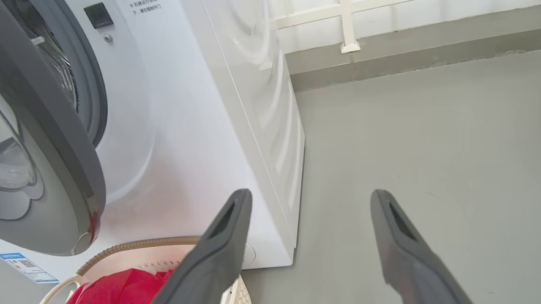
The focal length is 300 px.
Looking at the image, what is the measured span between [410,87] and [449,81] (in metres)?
0.128

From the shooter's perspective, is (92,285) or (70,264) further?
(70,264)

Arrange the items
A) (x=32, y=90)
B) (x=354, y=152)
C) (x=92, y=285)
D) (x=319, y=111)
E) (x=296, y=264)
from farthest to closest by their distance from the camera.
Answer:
(x=319, y=111), (x=354, y=152), (x=296, y=264), (x=92, y=285), (x=32, y=90)

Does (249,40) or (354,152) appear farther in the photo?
(354,152)

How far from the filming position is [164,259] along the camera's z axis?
0.541 m

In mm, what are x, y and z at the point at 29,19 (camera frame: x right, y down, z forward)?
(-268, -147, 365)

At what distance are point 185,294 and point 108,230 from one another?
0.544m

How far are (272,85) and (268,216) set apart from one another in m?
0.268

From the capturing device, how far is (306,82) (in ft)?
3.963

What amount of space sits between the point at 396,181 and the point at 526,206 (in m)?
0.256

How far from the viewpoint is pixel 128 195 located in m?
0.476

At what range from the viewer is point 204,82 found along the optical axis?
348 mm

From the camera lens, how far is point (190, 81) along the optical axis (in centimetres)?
34.9

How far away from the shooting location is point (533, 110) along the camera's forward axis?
0.741 m

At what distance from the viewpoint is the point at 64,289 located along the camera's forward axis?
0.517 m

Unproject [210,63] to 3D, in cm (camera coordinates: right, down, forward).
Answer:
(-6.5, -9.6, 34.6)

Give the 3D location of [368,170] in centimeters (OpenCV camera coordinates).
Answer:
(24.7, 4.8, 74.1)

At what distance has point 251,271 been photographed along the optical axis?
588 mm

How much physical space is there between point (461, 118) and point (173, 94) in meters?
0.783

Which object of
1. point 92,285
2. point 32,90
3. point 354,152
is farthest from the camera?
point 354,152

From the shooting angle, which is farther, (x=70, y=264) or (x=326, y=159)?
(x=326, y=159)

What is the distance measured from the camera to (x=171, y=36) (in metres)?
0.323

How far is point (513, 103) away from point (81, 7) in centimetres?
99.3
